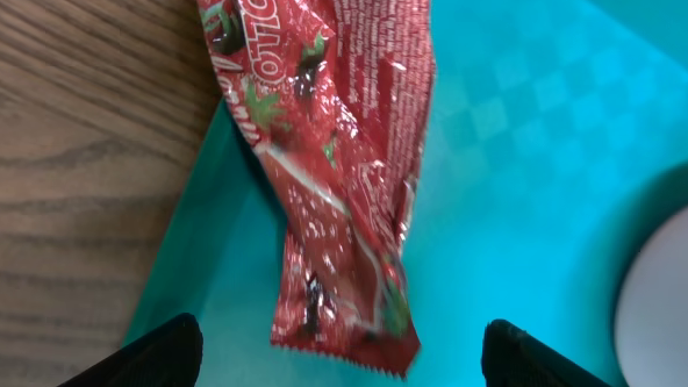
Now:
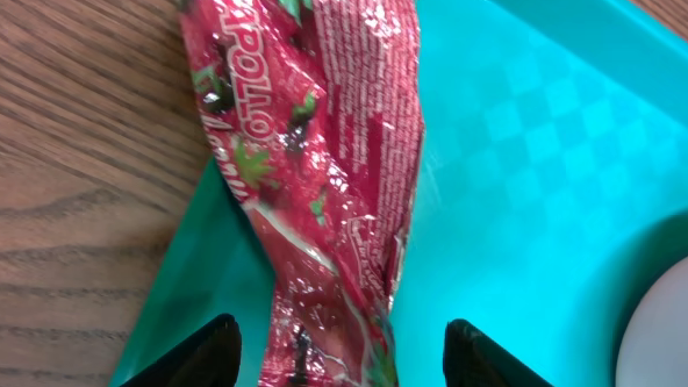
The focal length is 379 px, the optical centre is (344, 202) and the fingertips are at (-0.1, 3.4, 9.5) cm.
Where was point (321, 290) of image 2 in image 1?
[334, 233]
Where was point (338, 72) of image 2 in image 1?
[349, 11]
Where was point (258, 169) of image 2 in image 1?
[269, 111]
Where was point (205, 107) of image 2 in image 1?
[214, 47]
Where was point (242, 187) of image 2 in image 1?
[253, 130]
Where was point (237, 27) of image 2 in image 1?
out of view
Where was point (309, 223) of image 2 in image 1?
[322, 166]
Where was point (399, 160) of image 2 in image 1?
[409, 104]
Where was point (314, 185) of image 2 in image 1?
[324, 130]
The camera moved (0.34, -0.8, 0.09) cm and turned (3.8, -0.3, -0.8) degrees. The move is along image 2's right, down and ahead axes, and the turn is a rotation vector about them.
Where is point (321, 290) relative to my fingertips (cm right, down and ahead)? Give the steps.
Same point in image 1: (334, 233)
Lens distortion: small
Corrected for the turn = (334, 233) rotated by (-3.8, 0.3, 0.8) degrees = (335, 258)
Disparity in y = 258 − 290 = -32 px
Pixels from centre = 258 − 202 = 56 px
Depth = (focal length × move down − pixels from centre × move ahead) ÷ disparity = (379 × (-0.8) − 56 × 0.09) ÷ (-32) = (-303.2 − 5.04) ÷ (-32) = -308.24 ÷ (-32) = 9.6 cm
Right of the camera = (x − centre x) × depth ÷ focal length = (321 − 344) × 9.6 ÷ 379 = -0.6 cm
Down from the camera = (y − centre y) × depth ÷ focal length = (290 − 202) × 9.6 ÷ 379 = 2.2 cm
Offset = (right, down, depth) − fingertips = (-0.6, 2.2, 9.6) − (-0.1, 3.4, 9.5) = (-0.5, -1.2, 0.1) cm
Between the fingers? maybe
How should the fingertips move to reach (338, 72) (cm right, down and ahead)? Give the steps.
Same point in image 1: (349, 11)
Lens distortion: small
Corrected for the turn = (349, 11) rotated by (-3.8, 0.3, 0.8) degrees = (353, 42)
Disparity in y = 42 − 72 = -30 px
Pixels from centre = 42 − 202 = -160 px
Depth = (focal length × move down − pixels from centre × move ahead) ÷ disparity = (379 × (-0.8) − (-160) × 0.09) ÷ (-30) = (-303.2 − (-14.4)) ÷ (-30) = -288.8 ÷ (-30) = 9.6 cm
Right of the camera = (x − centre x) × depth ÷ focal length = (338 − 344) × 9.6 ÷ 379 = -0.2 cm
Down from the camera = (y − centre y) × depth ÷ focal length = (72 − 202) × 9.6 ÷ 379 = -3.3 cm
Offset = (right, down, depth) − fingertips = (-0.2, -3.3, 9.6) − (-0.1, 3.4, 9.5) = (-0.1, -6.7, 0.1) cm
Between the fingers? no
